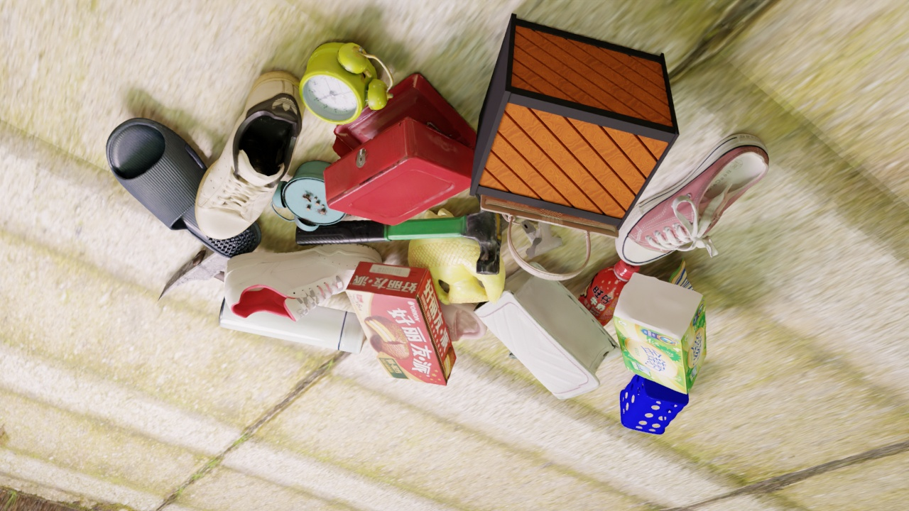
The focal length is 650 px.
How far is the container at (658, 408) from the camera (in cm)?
117.5
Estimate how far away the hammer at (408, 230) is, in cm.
90.4
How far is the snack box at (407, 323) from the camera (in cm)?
100.7
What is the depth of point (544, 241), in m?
0.883
